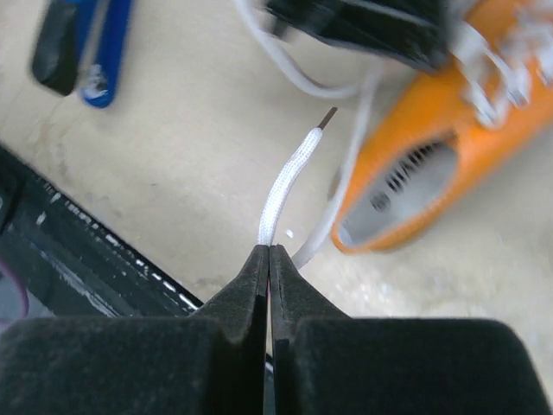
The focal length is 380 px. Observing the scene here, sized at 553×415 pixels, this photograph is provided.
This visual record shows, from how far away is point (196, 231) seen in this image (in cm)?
31.6

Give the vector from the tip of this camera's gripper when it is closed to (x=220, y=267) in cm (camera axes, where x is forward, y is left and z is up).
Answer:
(16.3, 4.4, -3.2)

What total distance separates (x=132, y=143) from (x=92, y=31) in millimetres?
90

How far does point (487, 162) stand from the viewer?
19.0 centimetres

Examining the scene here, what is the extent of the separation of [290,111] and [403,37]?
0.365 ft

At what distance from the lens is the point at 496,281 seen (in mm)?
248

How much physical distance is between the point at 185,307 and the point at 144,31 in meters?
0.234

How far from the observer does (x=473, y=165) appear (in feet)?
0.618

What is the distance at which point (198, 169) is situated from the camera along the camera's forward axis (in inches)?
12.15

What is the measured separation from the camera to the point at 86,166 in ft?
1.131

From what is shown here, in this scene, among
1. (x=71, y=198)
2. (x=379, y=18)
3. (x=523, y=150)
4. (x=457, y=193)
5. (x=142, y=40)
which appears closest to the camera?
(x=379, y=18)

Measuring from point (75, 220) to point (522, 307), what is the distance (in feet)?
1.223

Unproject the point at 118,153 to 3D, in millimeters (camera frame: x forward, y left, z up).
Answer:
(332, 140, 48)

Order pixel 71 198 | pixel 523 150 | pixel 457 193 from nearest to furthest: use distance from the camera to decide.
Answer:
pixel 457 193, pixel 523 150, pixel 71 198

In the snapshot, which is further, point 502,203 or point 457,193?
point 502,203

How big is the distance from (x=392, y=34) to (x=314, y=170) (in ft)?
0.383

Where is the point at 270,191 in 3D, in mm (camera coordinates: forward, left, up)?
(291, 5, 12)

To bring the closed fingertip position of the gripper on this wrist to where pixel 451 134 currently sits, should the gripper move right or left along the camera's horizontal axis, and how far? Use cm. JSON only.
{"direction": "right", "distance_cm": 9.3}

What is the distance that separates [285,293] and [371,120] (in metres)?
0.197

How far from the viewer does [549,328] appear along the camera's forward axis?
241 millimetres

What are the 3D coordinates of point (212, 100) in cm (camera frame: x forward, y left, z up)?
(29.8, 5.1, 8.4)

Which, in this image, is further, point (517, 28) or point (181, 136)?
point (181, 136)

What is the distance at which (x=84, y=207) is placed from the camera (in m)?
0.352

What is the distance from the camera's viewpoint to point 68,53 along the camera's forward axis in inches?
10.87

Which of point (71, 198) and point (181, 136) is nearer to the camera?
point (181, 136)

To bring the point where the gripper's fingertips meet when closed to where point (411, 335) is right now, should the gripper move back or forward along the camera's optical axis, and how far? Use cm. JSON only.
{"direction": "back", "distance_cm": 11.6}

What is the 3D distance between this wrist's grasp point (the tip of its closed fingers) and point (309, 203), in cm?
13.7
